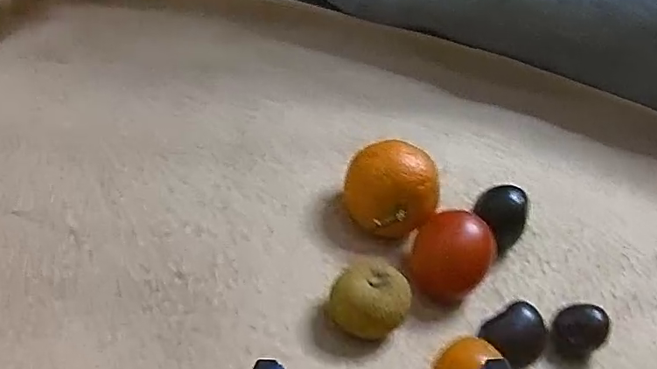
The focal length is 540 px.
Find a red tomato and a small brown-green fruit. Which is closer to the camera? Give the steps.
Red tomato: pixel (453, 248), depth ≈ 18.7 cm
Small brown-green fruit: pixel (371, 300), depth ≈ 16.6 cm
Depths: 16.6 < 18.7
Closer: small brown-green fruit
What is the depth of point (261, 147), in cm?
21.8
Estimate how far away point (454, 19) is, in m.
0.277
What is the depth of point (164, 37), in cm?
24.6
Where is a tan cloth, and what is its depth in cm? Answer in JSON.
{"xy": [54, 272], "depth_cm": 15.3}
